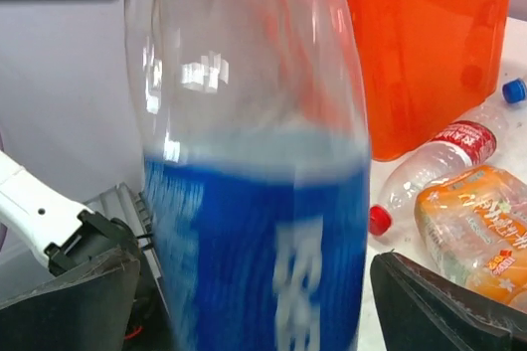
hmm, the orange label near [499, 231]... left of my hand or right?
Right.
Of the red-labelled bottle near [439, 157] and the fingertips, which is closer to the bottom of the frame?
The fingertips.
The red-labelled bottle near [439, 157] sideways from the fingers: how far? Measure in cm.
21.3cm right.
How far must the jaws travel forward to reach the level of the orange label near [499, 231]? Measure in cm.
Approximately 15.0cm.
